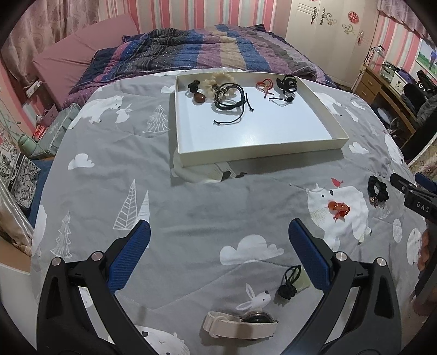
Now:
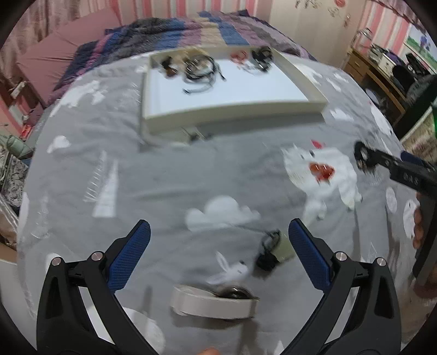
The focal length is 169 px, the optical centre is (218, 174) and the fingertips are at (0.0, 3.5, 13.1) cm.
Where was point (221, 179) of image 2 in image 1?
[252, 218]
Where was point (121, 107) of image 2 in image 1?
[148, 132]
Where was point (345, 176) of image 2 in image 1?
[358, 213]
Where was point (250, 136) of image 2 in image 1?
[278, 175]
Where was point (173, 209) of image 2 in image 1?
[208, 246]
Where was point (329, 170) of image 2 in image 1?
[345, 209]
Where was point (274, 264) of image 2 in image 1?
[294, 294]
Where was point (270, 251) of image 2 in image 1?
[291, 283]
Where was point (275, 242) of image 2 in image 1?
[296, 274]
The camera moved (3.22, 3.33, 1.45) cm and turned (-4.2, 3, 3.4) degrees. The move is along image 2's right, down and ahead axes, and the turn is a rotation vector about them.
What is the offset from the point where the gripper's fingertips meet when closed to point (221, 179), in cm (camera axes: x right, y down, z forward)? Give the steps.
Match in image 1: (252, 218)
Lens distortion: small
With the camera's turn undone = (252, 218) rotated by (4.2, -3, -3.4) degrees = (245, 203)
Shift in x = 245 - 221 = 24 px
Pixels from centre = 245 - 218 = 27 px
Depth = (focal length * move right - pixels from centre * move ahead) / shift = (169 * 3.22 - 27 * 1.45) / 24 = (544.18 - 39.15) / 24 = 505.03 / 24 = 21.0 cm
Right of the camera = (x - centre x) * depth / focal length = (221 - 218) * 21.0 / 169 = 0.4 cm
Down from the camera = (y - centre y) * depth / focal length = (179 - 174) * 21.0 / 169 = 0.6 cm
From the fingertips = (right, down, depth) - fingertips = (0.4, 0.6, 21.0) - (0.0, 3.5, 13.1) = (0.4, -2.9, 7.9) cm
Between the fingers? no
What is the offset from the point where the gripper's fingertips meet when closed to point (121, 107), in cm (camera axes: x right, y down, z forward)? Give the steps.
Match in image 1: (148, 132)
Lens distortion: too large to triangulate
Depth by eye ~ 25.4 cm
Right of the camera ~ -17.7 cm
Down from the camera ~ -12.1 cm
From the fingertips = (right, down, depth) - fingertips = (-17.7, -12.1, 25.4) - (0.0, 3.5, 13.1) = (-17.7, -15.6, 12.3) cm
Between the fingers? no
